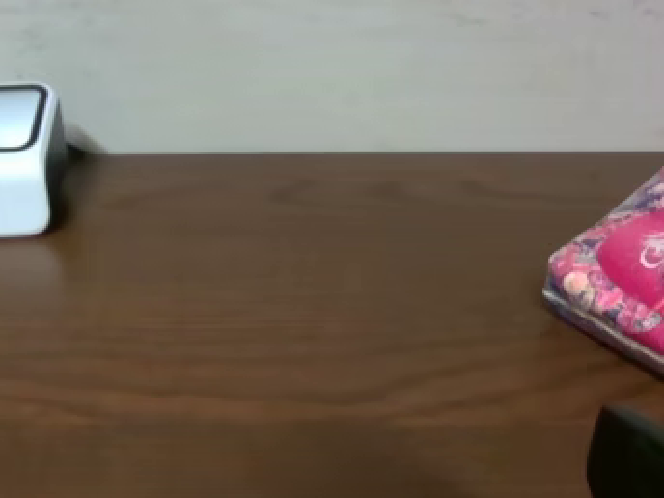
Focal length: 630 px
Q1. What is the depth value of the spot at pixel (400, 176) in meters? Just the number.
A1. 0.587

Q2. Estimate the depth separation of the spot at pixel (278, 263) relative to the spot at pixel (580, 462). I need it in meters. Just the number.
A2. 0.136

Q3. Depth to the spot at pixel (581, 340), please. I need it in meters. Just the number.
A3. 0.393

